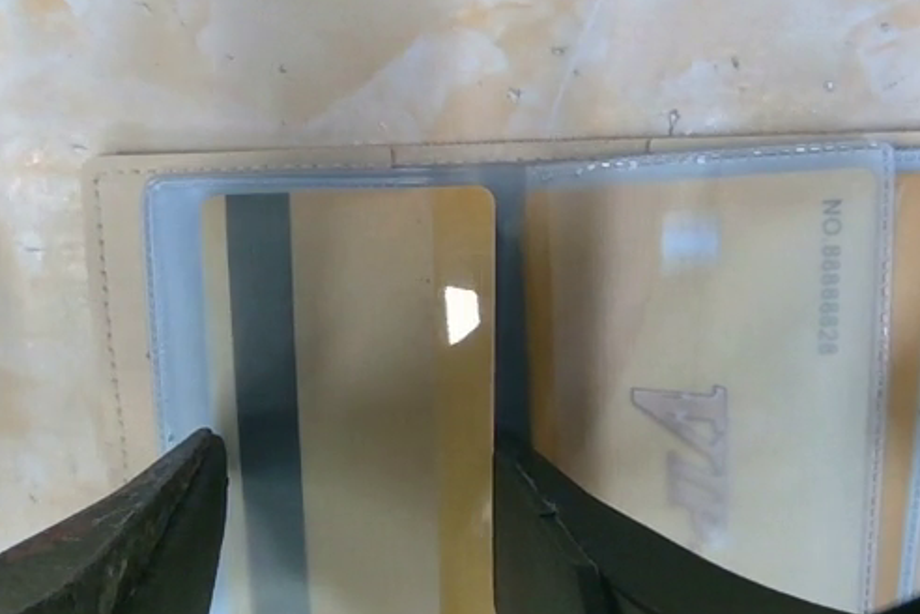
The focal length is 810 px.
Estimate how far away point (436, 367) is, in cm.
13.7
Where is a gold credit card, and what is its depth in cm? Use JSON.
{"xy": [705, 279], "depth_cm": 13.5}
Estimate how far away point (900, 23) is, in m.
0.13
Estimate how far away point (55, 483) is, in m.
0.17
